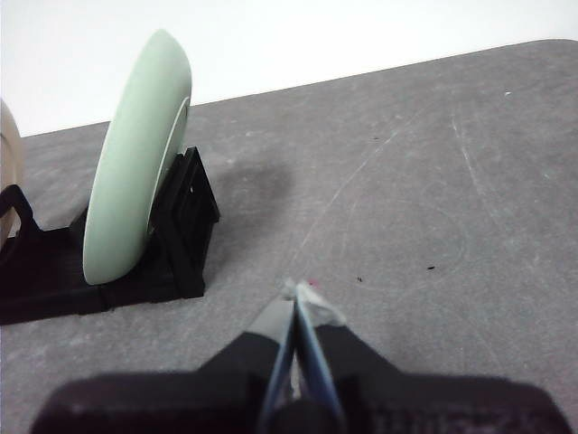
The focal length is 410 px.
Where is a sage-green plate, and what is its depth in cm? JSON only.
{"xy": [143, 140], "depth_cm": 23.6}
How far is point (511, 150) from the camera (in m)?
0.416
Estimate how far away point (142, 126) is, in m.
0.234
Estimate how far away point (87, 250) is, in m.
0.242
